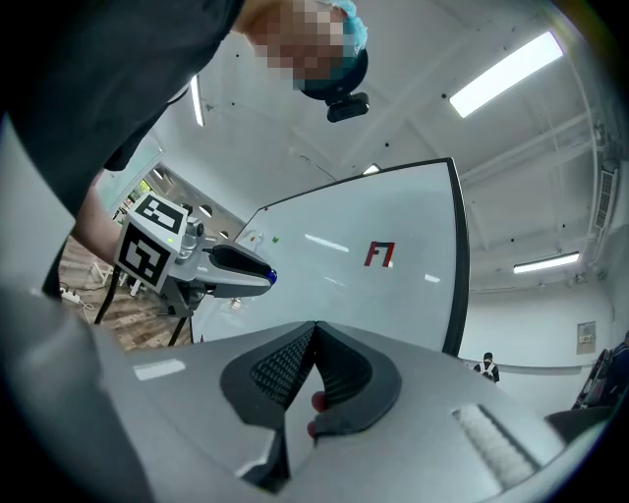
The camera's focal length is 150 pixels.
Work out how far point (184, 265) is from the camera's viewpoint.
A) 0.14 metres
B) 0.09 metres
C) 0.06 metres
A
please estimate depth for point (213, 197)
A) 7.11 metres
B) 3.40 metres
B
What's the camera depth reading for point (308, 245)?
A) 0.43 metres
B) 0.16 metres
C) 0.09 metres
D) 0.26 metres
A
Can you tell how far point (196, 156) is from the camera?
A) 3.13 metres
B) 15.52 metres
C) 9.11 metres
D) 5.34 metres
A
